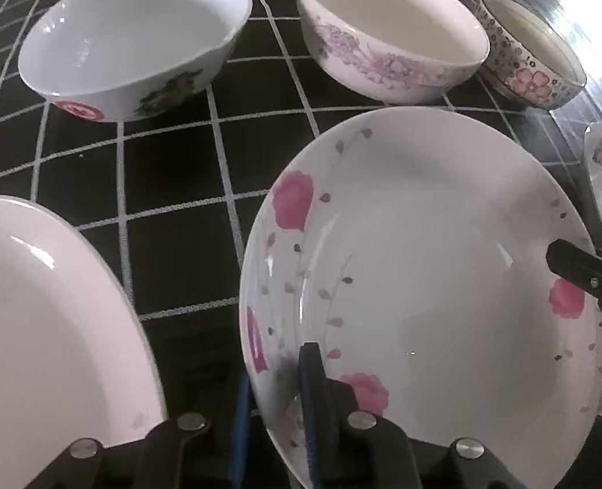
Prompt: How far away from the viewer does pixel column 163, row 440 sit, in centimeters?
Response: 6.5 cm

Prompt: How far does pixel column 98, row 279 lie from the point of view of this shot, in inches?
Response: 4.2 in

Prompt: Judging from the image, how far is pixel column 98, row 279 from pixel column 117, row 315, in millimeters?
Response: 15 mm

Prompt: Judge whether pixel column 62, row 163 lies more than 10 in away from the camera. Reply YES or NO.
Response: NO

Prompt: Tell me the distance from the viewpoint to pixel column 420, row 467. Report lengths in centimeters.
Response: 6.5 cm

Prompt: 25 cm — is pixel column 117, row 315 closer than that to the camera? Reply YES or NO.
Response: YES

